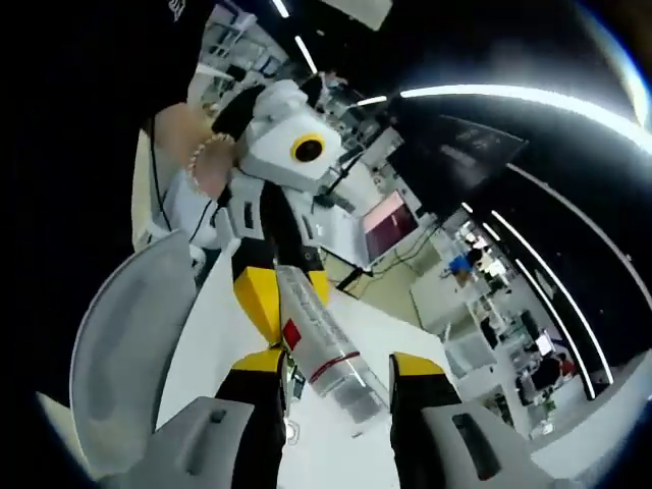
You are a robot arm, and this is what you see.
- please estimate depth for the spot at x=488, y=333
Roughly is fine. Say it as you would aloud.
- two hundred one centimetres
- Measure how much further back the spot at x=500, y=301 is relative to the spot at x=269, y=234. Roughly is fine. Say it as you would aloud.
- four hundred sixty centimetres
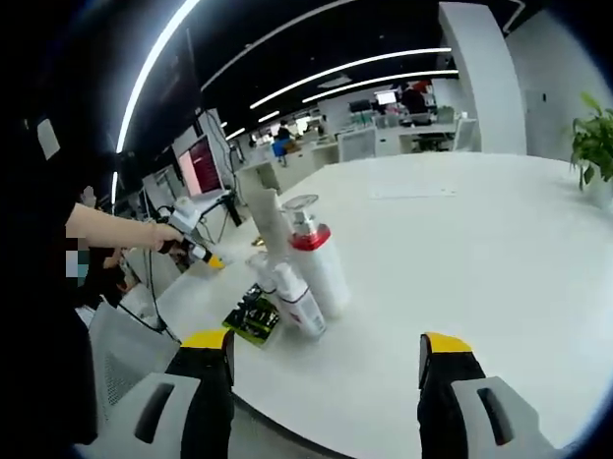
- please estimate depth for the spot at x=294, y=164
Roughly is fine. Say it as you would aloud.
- three hundred one centimetres
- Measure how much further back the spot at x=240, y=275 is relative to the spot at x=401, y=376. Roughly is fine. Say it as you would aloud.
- twenty-nine centimetres
